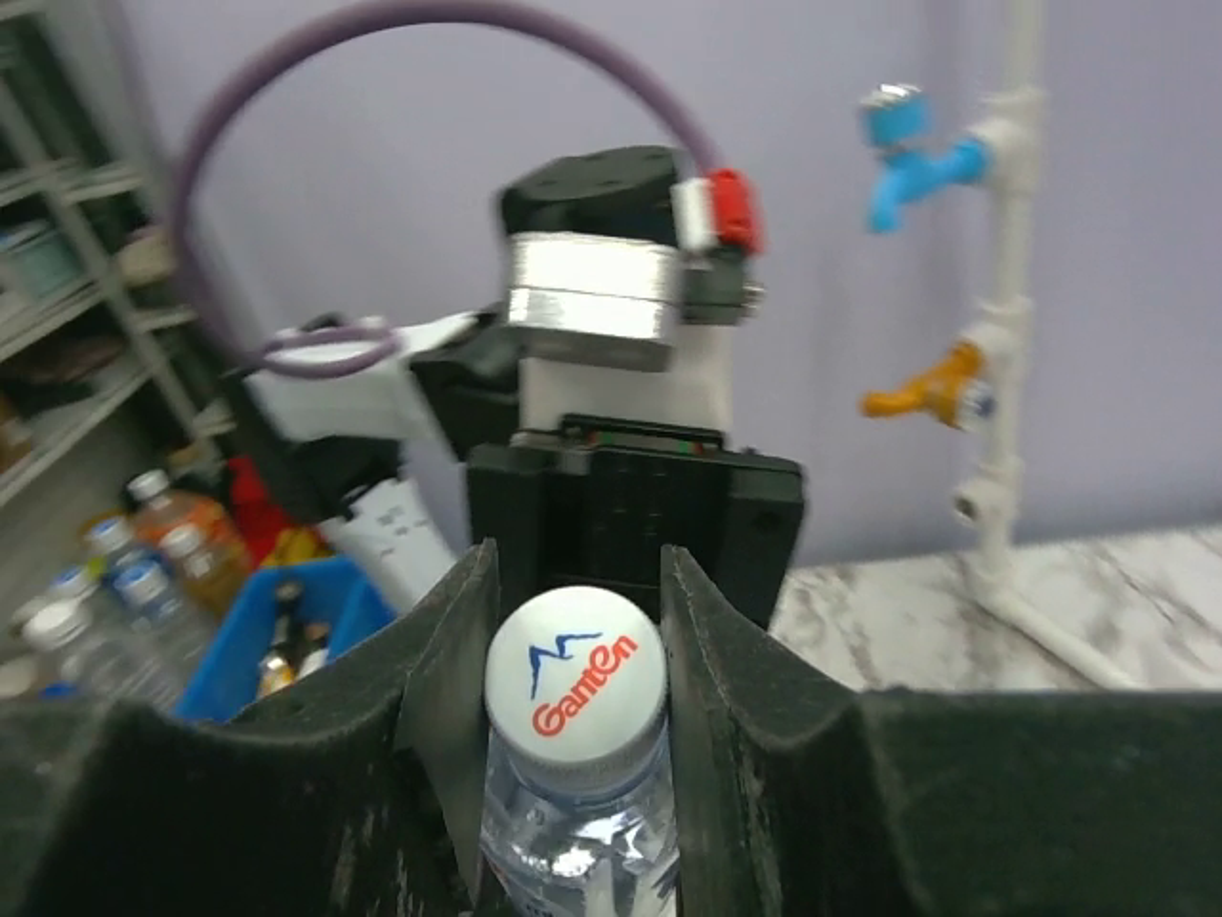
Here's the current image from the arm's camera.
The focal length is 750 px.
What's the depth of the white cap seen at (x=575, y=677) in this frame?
Close to 121 mm.
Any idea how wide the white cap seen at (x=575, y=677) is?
My estimate is 29 mm.
